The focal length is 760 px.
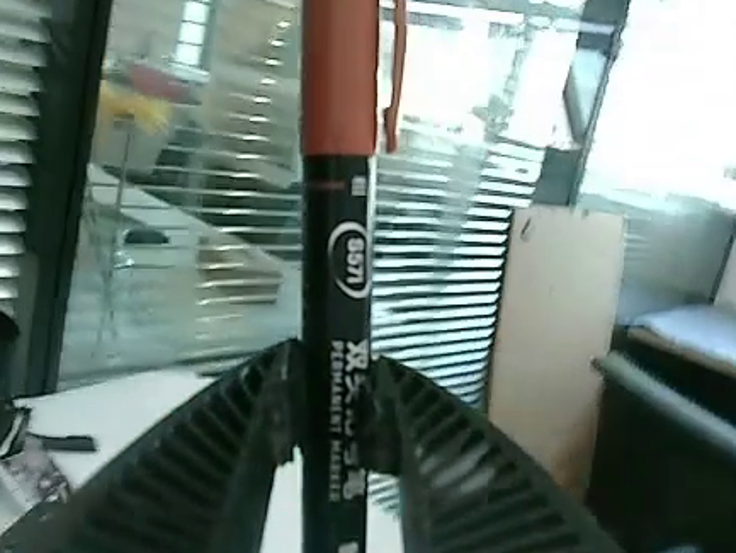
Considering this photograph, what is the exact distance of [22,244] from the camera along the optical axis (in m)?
0.79

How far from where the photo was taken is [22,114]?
29.57 inches

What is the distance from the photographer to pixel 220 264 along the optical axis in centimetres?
99.1

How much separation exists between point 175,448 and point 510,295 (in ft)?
4.25

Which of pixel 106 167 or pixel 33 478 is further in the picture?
pixel 106 167

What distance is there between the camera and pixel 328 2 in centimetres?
12.1

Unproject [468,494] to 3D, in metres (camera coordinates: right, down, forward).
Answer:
(0.013, 0.027, 0.098)

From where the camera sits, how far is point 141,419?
79.2cm

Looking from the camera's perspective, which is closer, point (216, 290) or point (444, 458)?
point (444, 458)

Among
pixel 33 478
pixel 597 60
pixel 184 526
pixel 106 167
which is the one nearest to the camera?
pixel 184 526

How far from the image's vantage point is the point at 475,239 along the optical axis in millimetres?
1402

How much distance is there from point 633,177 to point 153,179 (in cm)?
119.7

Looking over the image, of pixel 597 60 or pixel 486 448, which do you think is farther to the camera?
pixel 597 60

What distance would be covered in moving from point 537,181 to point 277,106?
67.7cm

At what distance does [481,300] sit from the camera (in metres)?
1.48

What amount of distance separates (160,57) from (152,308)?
300 mm

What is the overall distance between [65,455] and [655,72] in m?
1.45

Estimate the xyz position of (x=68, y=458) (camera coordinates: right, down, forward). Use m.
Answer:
(-0.267, 0.162, 0.693)

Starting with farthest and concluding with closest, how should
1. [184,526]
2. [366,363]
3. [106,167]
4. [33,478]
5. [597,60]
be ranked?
[597,60] → [106,167] → [33,478] → [366,363] → [184,526]

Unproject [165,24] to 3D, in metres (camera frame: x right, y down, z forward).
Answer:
(-0.222, -0.276, 0.831)

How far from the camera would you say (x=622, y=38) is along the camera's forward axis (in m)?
1.53

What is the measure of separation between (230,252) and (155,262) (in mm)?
107

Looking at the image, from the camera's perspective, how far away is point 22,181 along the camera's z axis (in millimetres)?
770
